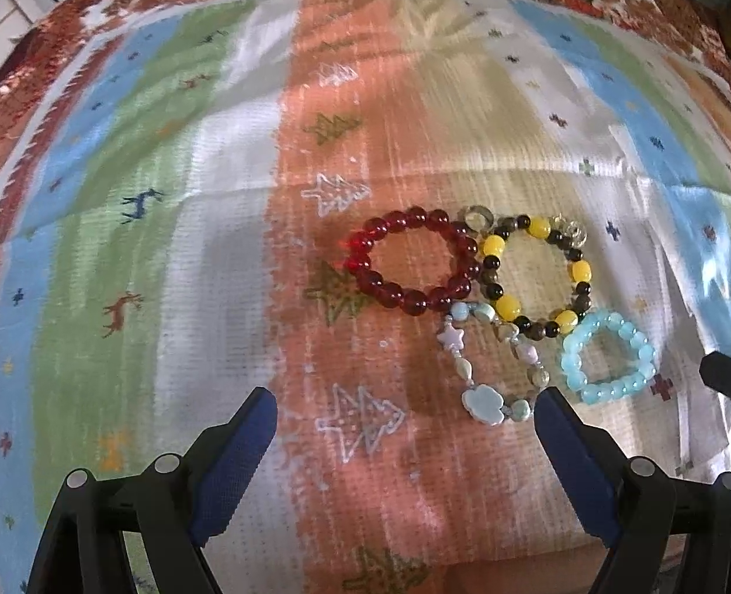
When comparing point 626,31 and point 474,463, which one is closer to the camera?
point 474,463

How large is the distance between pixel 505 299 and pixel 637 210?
16.1 cm

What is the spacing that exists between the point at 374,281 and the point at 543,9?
57.5 cm

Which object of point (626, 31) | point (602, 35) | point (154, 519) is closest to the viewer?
point (154, 519)

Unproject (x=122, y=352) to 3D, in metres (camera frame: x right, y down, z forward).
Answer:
(-0.144, 0.032, 0.175)

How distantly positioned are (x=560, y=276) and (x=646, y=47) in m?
0.66

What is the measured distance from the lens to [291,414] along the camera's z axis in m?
0.17

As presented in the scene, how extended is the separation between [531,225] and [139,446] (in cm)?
26.5

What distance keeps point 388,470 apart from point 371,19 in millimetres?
437

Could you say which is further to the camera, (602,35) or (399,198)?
(602,35)

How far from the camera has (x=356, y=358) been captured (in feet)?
0.59

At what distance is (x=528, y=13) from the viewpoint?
375 mm

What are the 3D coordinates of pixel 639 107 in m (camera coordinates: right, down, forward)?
(0.317, -0.230, 0.288)

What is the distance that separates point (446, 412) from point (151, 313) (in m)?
0.17

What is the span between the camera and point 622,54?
36.2 cm

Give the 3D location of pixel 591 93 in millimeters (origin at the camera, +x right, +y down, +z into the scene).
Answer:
(233, -218, 280)

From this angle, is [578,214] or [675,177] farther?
[675,177]

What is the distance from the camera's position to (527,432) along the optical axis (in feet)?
0.53

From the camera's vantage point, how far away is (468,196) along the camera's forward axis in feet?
0.73

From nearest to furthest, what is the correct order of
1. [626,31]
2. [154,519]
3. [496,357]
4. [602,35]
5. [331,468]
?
[154,519] < [331,468] < [496,357] < [602,35] < [626,31]

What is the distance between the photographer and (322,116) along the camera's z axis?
252mm

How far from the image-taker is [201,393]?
0.17 metres

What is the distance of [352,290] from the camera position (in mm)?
196
